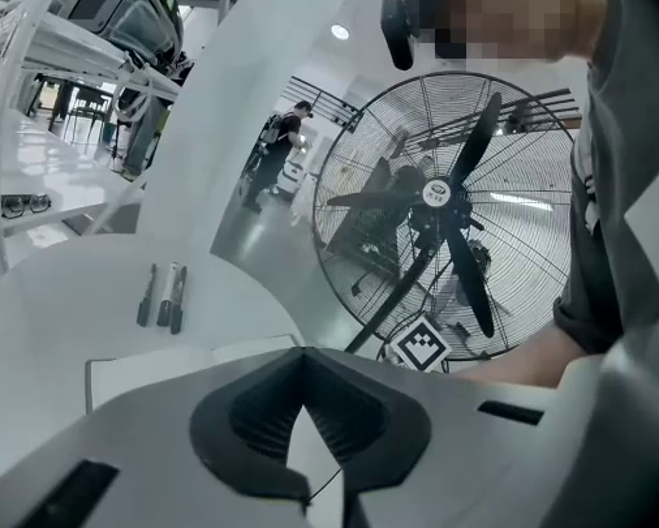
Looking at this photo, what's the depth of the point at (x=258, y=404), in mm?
~71 millimetres
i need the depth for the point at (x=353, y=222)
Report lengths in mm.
~614 millimetres
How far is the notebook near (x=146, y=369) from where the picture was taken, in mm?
~155 millimetres
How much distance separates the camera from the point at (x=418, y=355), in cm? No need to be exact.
~25 centimetres
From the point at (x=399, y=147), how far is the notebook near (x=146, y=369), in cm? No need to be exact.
~72 centimetres
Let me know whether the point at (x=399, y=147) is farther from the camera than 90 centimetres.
No
